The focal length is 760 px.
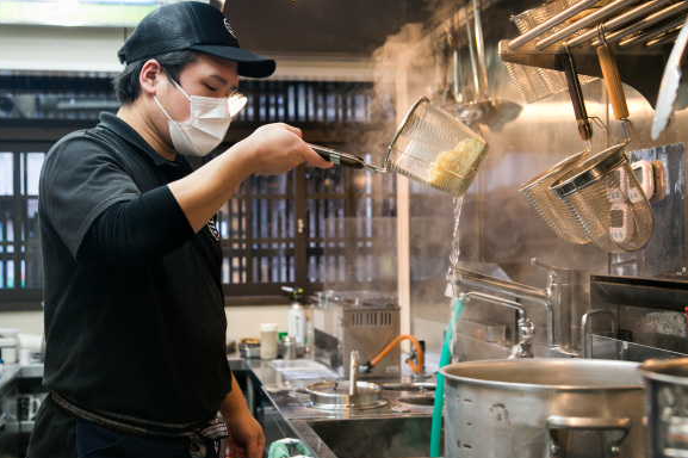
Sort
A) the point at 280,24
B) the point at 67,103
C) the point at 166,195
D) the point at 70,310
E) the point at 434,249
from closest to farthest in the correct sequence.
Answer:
the point at 166,195
the point at 70,310
the point at 280,24
the point at 434,249
the point at 67,103

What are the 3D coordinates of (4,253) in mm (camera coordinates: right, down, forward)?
(-2194, 158, 4968)

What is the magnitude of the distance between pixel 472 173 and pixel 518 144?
48.4 inches

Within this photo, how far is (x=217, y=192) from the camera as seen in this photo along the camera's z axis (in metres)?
1.29

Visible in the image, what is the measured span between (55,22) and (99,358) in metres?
3.25

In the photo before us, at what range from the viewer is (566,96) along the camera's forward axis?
2.50 m

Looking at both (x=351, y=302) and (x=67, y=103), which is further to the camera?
(x=67, y=103)

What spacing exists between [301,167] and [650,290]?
370 centimetres

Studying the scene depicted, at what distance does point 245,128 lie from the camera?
506 centimetres

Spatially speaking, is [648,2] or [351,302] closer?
[648,2]

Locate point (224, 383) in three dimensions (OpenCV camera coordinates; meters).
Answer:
(-0.26, 0.34, 1.70)

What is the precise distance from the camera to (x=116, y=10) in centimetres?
432

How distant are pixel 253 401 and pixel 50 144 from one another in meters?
2.38

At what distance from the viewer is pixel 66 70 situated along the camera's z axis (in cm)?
441

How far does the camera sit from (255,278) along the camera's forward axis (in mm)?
5143

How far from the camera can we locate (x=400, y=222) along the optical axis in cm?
476

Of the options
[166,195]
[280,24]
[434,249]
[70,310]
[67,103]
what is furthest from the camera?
[67,103]

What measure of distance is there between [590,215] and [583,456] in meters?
0.74

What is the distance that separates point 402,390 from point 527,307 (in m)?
0.65

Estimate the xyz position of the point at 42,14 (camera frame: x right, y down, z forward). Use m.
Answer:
(-1.65, -1.17, 4.20)

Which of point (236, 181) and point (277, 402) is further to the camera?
point (277, 402)

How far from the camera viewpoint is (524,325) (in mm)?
2309

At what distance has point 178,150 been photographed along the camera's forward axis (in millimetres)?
1791
